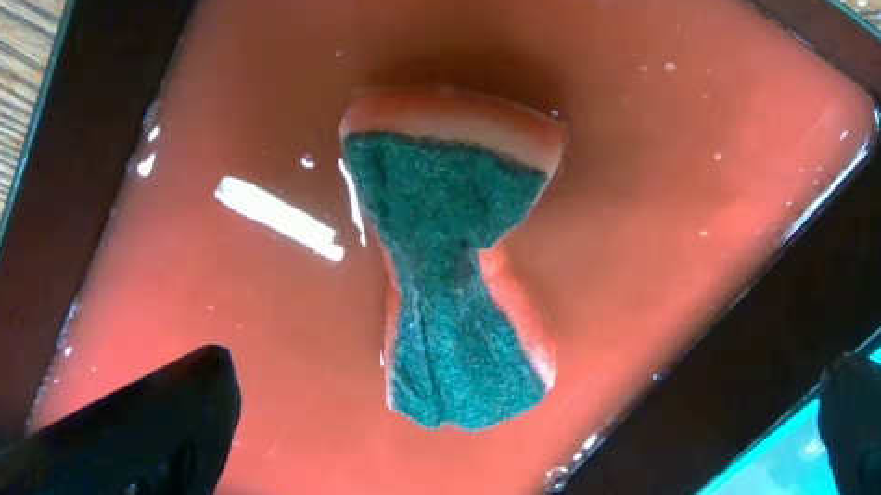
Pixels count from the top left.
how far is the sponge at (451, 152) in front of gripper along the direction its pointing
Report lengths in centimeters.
Approximately 5.4 cm.

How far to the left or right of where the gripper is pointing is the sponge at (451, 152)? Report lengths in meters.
Left 0.017 m.

